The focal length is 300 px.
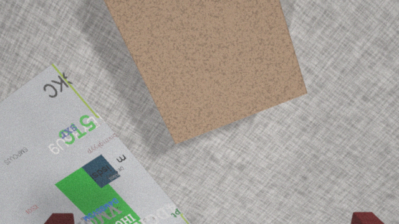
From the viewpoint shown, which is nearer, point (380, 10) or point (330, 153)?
point (380, 10)

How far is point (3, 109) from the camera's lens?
10.14 inches

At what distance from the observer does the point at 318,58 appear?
247 mm

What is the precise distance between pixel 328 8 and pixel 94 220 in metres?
0.287

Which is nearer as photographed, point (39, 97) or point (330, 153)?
point (39, 97)

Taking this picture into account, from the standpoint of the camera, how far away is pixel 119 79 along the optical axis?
0.822ft

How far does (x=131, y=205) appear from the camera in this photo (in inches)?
11.60

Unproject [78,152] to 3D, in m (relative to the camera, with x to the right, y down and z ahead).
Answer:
(-0.110, 0.037, 0.273)

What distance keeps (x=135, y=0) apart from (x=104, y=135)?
0.138 meters

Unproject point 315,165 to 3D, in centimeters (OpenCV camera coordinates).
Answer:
(10.9, 5.0, 28.2)

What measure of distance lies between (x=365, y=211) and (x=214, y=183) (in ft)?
0.512

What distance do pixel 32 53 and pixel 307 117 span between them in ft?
0.776

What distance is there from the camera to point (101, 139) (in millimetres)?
269

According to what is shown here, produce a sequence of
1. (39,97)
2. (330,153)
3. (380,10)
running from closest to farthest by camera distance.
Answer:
(380,10) < (39,97) < (330,153)

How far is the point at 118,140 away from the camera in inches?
10.62

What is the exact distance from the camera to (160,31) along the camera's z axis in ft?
0.578

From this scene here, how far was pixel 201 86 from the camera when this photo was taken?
0.188 metres

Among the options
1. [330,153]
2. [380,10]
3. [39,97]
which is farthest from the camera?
[330,153]

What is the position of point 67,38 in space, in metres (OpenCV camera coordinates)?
(-0.105, -0.059, 0.238)

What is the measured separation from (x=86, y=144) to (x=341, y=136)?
0.230 meters

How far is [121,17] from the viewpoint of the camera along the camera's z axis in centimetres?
17.3

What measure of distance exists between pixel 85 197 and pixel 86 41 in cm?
14.9
